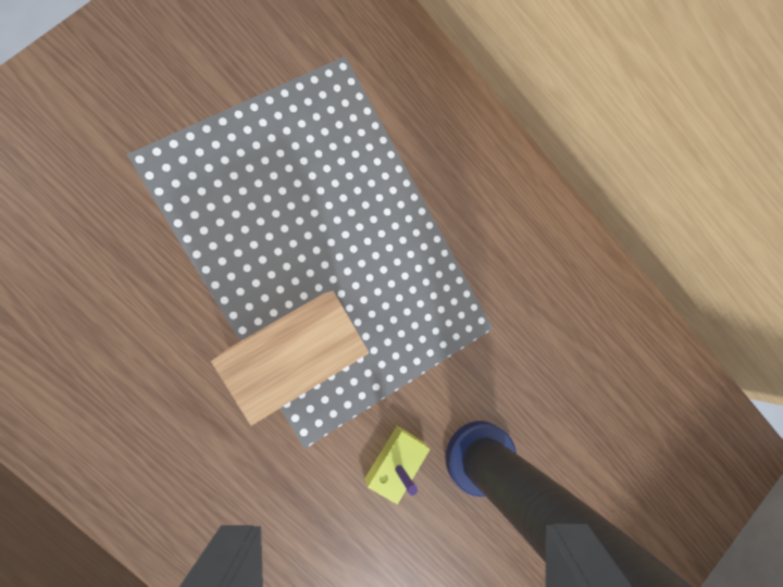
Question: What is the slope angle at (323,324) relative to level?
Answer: 0 deg

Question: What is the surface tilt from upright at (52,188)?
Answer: 90 deg

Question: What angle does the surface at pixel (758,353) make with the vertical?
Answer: 0 deg

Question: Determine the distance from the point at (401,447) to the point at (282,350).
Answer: 20.8 cm

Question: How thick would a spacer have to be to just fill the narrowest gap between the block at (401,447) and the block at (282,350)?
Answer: 11.8 cm

